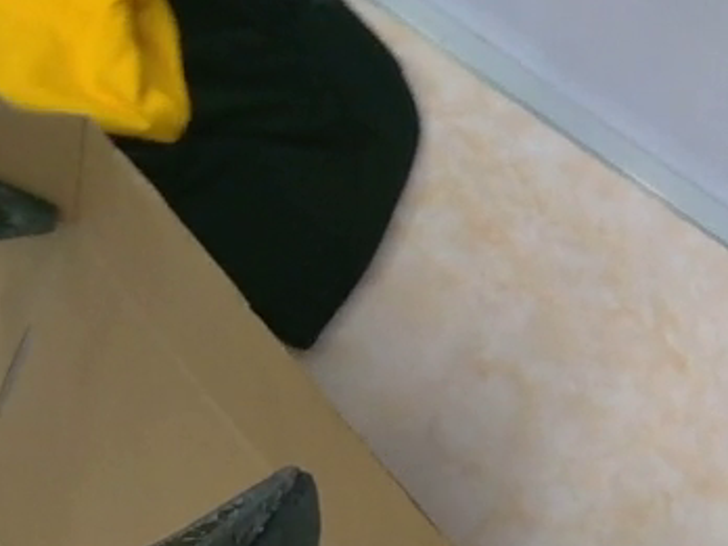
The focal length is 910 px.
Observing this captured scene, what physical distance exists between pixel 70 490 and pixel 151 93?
228mm

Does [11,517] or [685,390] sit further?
[685,390]

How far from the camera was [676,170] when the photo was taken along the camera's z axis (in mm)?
569

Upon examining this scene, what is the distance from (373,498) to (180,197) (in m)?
0.309

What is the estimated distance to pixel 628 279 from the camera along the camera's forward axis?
525 millimetres

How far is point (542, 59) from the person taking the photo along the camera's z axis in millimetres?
600

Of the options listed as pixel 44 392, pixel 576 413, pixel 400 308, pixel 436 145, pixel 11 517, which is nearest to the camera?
pixel 44 392

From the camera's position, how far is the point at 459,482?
0.477 m

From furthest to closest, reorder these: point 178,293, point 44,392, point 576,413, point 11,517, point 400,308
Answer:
1. point 400,308
2. point 576,413
3. point 11,517
4. point 44,392
5. point 178,293

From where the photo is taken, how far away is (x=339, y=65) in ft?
1.833

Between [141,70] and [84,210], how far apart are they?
225mm

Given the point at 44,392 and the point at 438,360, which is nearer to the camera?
the point at 44,392

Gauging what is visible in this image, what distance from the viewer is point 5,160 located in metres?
0.331

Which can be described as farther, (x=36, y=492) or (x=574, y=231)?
(x=574, y=231)

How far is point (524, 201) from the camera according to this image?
1.805 ft

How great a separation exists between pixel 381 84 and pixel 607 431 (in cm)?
24.4

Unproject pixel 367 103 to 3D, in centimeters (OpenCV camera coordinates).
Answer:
(0.5, -9.8, 55.2)

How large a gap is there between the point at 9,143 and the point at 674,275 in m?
0.360

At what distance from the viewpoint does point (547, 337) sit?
0.512 metres

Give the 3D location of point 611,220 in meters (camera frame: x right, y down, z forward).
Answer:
(0.152, -0.033, 0.543)

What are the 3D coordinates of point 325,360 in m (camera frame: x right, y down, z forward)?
(-0.019, 0.049, 0.511)

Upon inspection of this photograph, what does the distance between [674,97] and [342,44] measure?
0.661 ft

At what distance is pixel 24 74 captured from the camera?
0.545 m
